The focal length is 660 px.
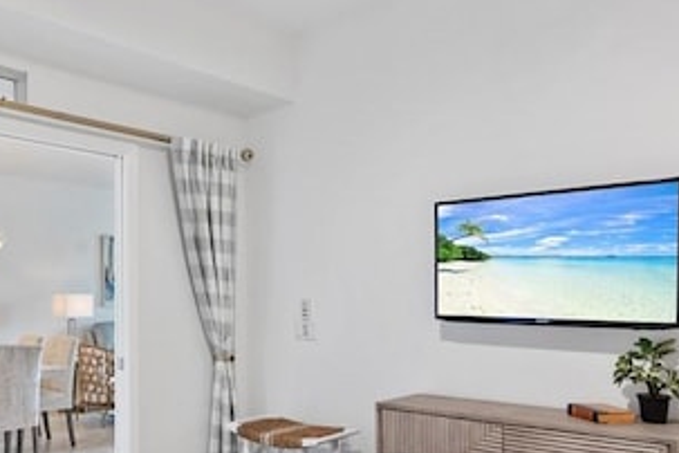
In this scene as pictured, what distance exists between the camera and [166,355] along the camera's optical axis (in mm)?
3381

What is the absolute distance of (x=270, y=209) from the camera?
3.82 meters

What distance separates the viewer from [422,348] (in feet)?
10.5

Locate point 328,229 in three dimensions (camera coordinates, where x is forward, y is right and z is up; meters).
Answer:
(3.58, -0.08, -0.03)

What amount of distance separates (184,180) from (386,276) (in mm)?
1151

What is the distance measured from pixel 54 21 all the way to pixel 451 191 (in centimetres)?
187

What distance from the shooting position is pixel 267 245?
382 cm

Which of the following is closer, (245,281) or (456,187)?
(456,187)

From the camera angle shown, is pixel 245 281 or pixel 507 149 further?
pixel 245 281

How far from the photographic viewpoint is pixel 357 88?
355 centimetres

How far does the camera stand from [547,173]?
299 centimetres

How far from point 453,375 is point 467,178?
34.9 inches

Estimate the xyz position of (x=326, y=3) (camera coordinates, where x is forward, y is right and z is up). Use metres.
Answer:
(3.43, -0.10, 1.08)

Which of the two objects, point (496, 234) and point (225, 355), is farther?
point (225, 355)

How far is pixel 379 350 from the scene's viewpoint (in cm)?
334

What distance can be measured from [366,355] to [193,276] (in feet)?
3.28

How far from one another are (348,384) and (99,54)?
2.01 meters

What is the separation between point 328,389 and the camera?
350 cm

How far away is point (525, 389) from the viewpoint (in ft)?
9.61

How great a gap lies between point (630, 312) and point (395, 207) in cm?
114

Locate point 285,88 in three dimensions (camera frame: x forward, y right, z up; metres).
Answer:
(3.70, -0.32, 0.74)
